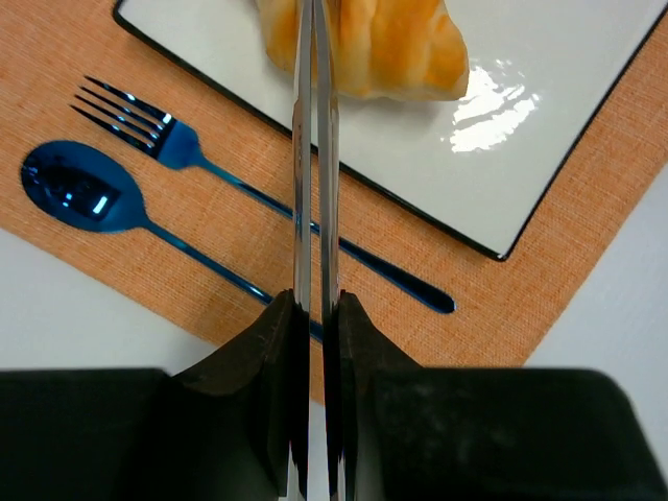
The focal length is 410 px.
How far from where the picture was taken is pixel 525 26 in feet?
0.618

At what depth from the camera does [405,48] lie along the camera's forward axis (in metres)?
0.162

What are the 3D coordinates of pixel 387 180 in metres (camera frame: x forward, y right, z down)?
(0.197, 0.024, -0.034)

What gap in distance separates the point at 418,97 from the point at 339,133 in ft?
0.128

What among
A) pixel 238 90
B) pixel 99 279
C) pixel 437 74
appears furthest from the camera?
pixel 99 279

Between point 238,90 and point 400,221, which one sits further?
point 400,221

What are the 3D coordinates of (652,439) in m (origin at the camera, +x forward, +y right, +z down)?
(0.030, 0.024, 0.014)

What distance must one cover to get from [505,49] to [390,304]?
135mm

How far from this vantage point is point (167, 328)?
218 millimetres

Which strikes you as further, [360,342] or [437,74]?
[437,74]

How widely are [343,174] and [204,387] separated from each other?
0.512 feet

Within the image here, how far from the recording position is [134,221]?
8.22 inches

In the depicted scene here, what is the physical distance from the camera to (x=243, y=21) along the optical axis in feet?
0.609

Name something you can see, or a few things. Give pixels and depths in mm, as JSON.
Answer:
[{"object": "blue fork", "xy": [167, 141], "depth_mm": 205}]

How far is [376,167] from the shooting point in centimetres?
19.6

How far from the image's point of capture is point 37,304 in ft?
0.710

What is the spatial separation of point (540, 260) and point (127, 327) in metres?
0.221

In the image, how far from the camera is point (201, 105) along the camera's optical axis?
0.668ft
